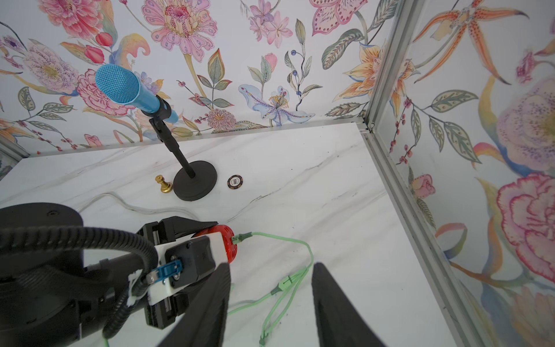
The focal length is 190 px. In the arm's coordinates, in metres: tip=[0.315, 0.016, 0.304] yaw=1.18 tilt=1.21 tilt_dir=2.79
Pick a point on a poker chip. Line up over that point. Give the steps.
Poker chip: pixel (234, 182)
Spot straight below the gripper: (292, 332)
Gap right in the picture ≈ -0.129 m
Gap up in the picture ≈ 0.282 m
Picture right, in the arm's axes = (cos(yaw), sin(yaw)) = (cos(1.18), sin(1.18)) = (0.381, 0.925)
Picture up, in the arm's axes = (-sin(yaw), cos(yaw)) = (-0.925, 0.381)
Move = gap right × picture right + gap up × picture up = -0.129 × (0.381, 0.925) + 0.282 × (-0.925, 0.381) = (-0.310, -0.012) m
New position = tip + move = (0.315, 0.016) + (-0.310, -0.012) = (0.005, 0.004) m
Length of the move = √((-0.310)² + (-0.012)²) = 0.310 m
Lined up to begin with (within 0.02 m)? 0.310 ≥ 0.02, so no
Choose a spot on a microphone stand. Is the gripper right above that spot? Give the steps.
Microphone stand: pixel (201, 186)
Spot straight below the gripper: (292, 332)
Gap right in the picture ≈ -0.206 m
Gap up in the picture ≈ 0.262 m
Picture right, in the arm's axes = (cos(yaw), sin(yaw)) = (cos(1.18), sin(1.18)) = (0.381, 0.925)
Picture up, in the arm's axes = (-sin(yaw), cos(yaw)) = (-0.925, 0.381)
Move = gap right × picture right + gap up × picture up = -0.206 × (0.381, 0.925) + 0.262 × (-0.925, 0.381) = (-0.321, -0.091) m
New position = tip + move = (0.315, 0.016) + (-0.321, -0.091) = (-0.006, -0.075) m
Length of the move = √((-0.321)² + (-0.091)²) = 0.334 m
Lined up (within 0.02 m)? 0.334 ≥ 0.02, so no
